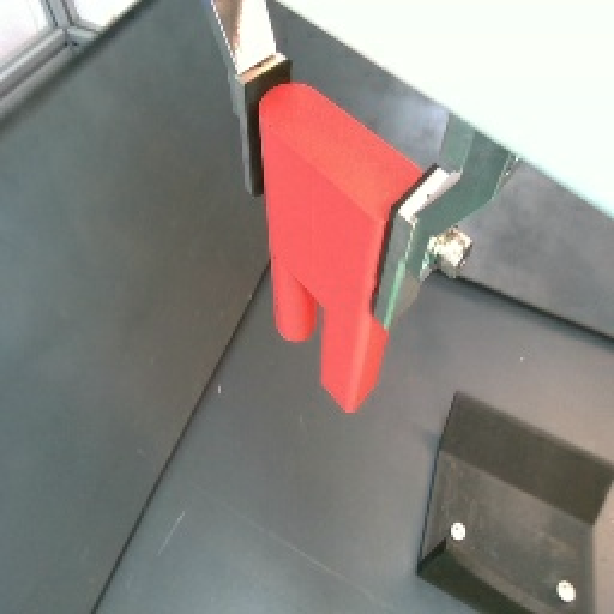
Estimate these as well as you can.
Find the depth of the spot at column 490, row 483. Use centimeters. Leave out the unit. 30
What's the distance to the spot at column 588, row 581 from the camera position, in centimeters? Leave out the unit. 27
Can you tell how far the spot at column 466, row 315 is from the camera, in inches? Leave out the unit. 15
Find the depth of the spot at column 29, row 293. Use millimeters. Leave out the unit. 260
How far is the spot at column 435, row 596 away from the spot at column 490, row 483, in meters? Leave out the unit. 0.08
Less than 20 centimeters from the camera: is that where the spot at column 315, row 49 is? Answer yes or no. No.
